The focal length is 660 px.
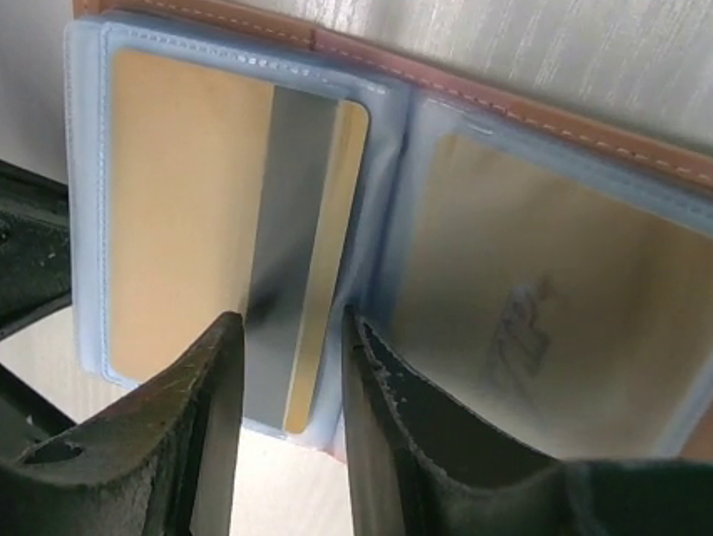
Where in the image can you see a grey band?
(276, 230)

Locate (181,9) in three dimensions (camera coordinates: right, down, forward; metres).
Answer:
(-0.038, -0.057, 0.138)

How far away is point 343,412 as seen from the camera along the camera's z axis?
14.6 centimetres

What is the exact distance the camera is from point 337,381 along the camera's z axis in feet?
0.501

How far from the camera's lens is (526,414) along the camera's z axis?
0.131 metres

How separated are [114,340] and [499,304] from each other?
9.6cm

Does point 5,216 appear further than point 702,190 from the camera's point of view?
Yes

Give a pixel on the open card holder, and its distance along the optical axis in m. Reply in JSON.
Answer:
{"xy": [544, 138], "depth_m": 0.113}

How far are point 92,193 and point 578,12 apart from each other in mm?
105

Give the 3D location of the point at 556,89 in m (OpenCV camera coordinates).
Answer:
(0.034, -0.030, 0.112)

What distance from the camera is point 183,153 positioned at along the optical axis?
0.438ft

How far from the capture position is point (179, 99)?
12.8cm

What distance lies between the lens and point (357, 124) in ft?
0.395

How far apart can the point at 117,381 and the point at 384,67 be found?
10.6 centimetres

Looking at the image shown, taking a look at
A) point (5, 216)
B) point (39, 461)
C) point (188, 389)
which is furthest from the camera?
point (5, 216)

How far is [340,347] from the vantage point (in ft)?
0.476

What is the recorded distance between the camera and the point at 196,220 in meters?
0.141

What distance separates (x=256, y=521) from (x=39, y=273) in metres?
0.106

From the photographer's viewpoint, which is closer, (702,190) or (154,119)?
(702,190)
